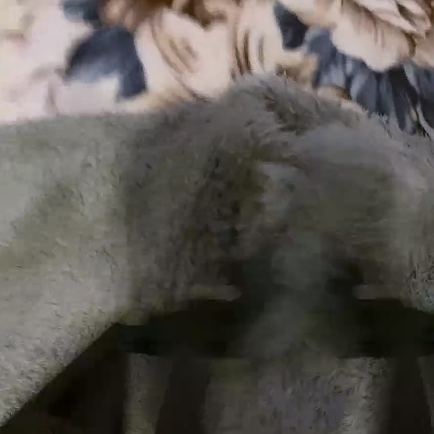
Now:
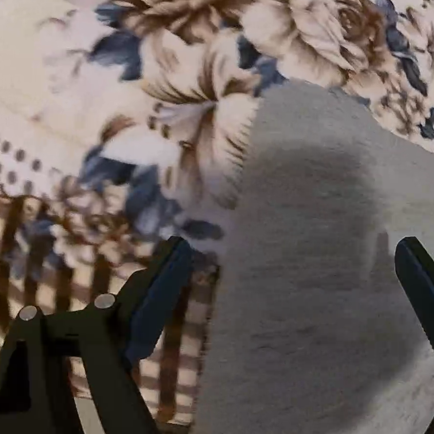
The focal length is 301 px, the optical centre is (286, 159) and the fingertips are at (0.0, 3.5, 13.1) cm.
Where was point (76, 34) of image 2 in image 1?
[40, 46]
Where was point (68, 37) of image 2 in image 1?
[30, 53]
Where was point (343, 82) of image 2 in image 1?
[411, 50]
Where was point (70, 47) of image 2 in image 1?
[36, 66]
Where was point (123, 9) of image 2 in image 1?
out of view
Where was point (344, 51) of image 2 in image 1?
[402, 9]
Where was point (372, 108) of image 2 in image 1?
out of view
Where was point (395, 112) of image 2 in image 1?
out of view
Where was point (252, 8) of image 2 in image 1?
out of view
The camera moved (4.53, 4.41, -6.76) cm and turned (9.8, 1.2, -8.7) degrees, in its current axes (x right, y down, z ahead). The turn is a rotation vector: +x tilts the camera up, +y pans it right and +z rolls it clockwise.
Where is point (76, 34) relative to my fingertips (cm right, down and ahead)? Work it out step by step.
In image 1: (40, 46)
Lens distortion: large, but it has little effect on this depth
Corrected for the turn = (40, 46) rotated by (-9.8, -1.2, 8.7) degrees = (59, 66)
Shift in y = 66 - 34 = 32 px
Pixels from centre = 66 - 159 = -93 px
Depth = (focal length · move down - pixels from centre · move ahead) / shift = (301 · 4.41 - (-93) · (-6.76)) / 32 = (1327.41 - 628.68) / 32 = 698.73 / 32 = 21.8 cm
Right of the camera ≈ -20.1 cm
Down from the camera ≈ -12.0 cm
From the fingertips = (right, down, depth) - fingertips = (-20.1, -12.0, 21.8) - (0.0, 3.5, 13.1) = (-20.1, -15.5, 8.7) cm
Between the fingers? no
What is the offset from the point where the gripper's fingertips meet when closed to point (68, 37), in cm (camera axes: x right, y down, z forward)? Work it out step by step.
In image 1: (30, 53)
Lens distortion: large, but it has little effect on this depth
Corrected for the turn = (30, 53) rotated by (-9.8, -1.2, 8.7) degrees = (48, 71)
Shift in y = 71 - 37 = 34 px
Pixels from centre = 71 - 159 = -88 px
Depth = (focal length · move down - pixels from centre · move ahead) / shift = (301 · 4.41 - (-88) · (-6.76)) / 34 = (1327.41 - 594.88) / 34 = 732.53 / 34 = 21.5 cm
Right of the camera ≈ -21.0 cm
Down from the camera ≈ -11.8 cm
From the fingertips = (right, down, depth) - fingertips = (-21.0, -11.8, 21.5) - (0.0, 3.5, 13.1) = (-21.0, -15.3, 8.4) cm
Between the fingers? no
